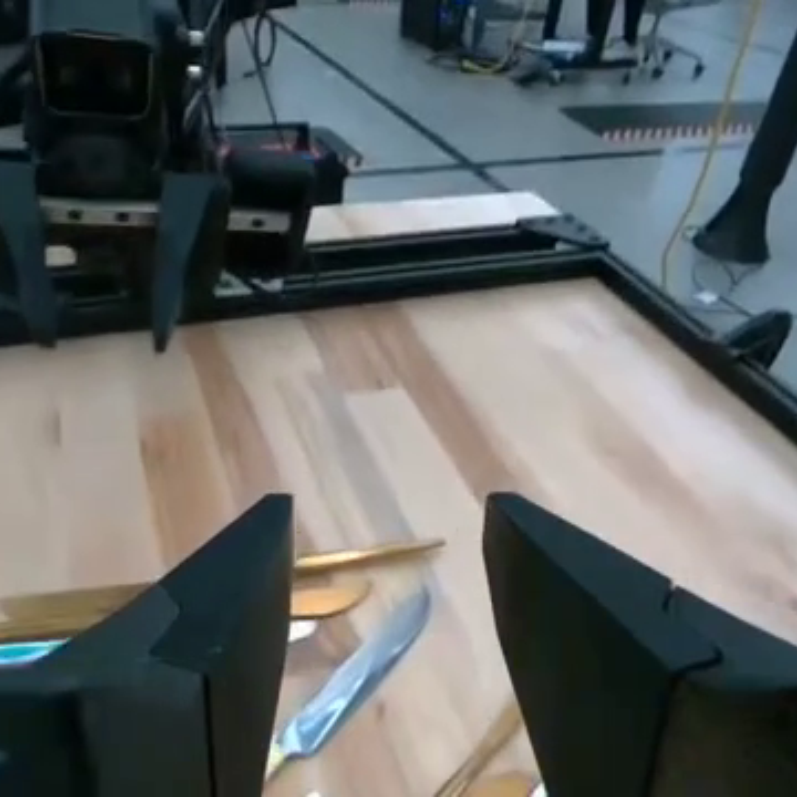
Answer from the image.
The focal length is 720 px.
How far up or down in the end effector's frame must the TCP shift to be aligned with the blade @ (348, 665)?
It's 16.8 cm down.
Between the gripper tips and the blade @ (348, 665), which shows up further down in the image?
The blade @ (348, 665) is further down in the image.
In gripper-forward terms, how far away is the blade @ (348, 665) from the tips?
16.4 cm from the fingertips.
